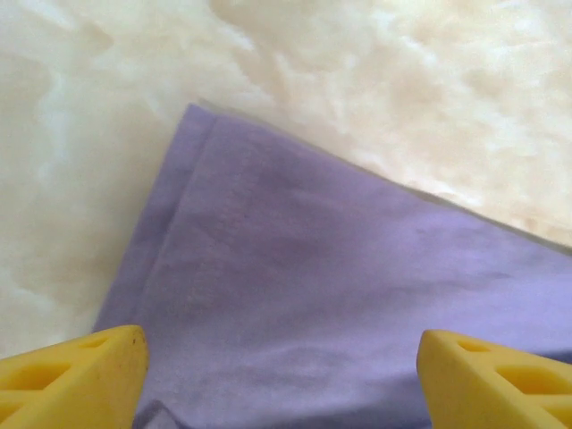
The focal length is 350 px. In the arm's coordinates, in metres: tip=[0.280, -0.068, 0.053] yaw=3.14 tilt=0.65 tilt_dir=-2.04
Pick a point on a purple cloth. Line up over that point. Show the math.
Purple cloth: at (284, 277)
Spot straight below the gripper: (246, 319)
Offset right in the picture ≈ 0.015 m
Offset up in the picture ≈ 0.016 m
Picture right, in the arm's axes = (cos(yaw), sin(yaw)) = (cos(3.14), sin(3.14)) = (-1.000, 0.002)
Picture up, in the arm's axes = (-sin(yaw), cos(yaw)) = (-0.002, -1.000)
Move = offset right × picture right + offset up × picture up = 0.015 × (-1.000, 0.002) + 0.016 × (-0.002, -1.000) = (-0.015, -0.016) m
Target = tip + move = (0.280, -0.068) + (-0.015, -0.016) = (0.265, -0.084) m
Length of the move = √((-0.015)² + (-0.016)²) = 0.022 m
Lined up already (within 0.02 m)? 0.022 ≥ 0.02, so no
